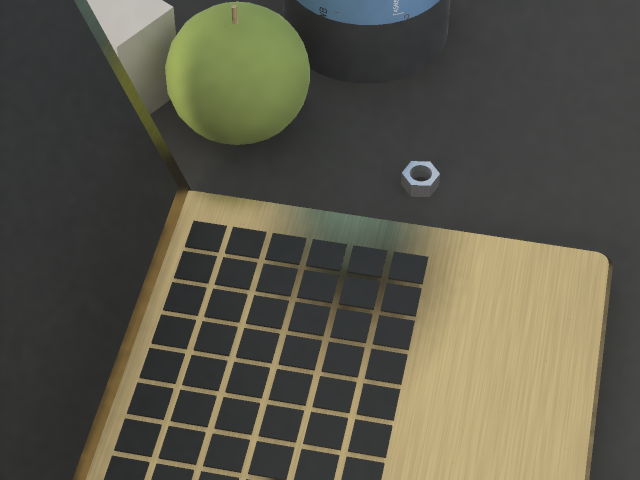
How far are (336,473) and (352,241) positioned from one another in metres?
0.127

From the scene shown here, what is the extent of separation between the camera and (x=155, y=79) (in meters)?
0.793

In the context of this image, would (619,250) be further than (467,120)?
No

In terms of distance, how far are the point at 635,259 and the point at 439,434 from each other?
14.5 cm

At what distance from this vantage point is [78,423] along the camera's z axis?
0.645 m

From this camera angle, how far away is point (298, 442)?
660mm

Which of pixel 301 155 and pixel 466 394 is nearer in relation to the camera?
pixel 466 394

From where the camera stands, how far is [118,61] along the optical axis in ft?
2.298

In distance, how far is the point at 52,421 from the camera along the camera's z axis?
2.057 ft

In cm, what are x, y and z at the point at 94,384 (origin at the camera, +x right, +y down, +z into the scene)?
(-9.4, 6.0, 65.9)

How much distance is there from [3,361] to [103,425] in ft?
0.257

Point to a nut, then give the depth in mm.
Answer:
(423, 172), 773 mm

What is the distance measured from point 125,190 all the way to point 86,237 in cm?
4.2

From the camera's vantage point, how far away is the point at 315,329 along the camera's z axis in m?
0.697

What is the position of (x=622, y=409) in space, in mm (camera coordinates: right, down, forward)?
(131, 73, 685)

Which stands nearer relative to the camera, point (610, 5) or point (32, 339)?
point (32, 339)

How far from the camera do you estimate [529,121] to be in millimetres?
801

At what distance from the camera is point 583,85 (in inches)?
32.24
